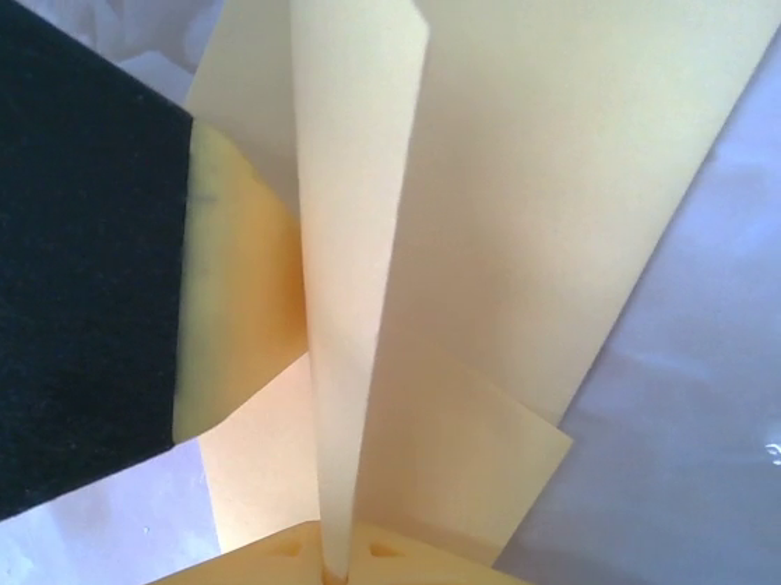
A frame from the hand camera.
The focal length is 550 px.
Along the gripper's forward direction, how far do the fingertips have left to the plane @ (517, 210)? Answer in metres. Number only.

0.016

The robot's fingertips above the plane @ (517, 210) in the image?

no

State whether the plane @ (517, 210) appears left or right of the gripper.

right

